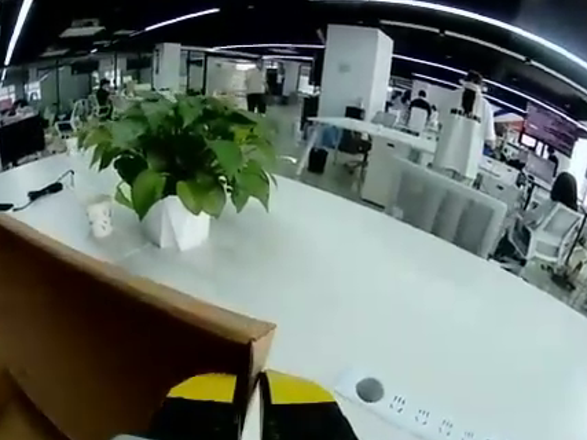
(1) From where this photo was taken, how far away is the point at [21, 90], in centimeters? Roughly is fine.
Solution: 339 cm
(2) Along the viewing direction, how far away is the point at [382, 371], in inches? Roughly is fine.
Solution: 14 in
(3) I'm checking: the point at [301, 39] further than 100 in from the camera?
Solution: yes
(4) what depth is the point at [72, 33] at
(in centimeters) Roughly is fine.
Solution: 350 cm
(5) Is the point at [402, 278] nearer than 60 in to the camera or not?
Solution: yes
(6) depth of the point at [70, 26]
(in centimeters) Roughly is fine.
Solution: 330 cm
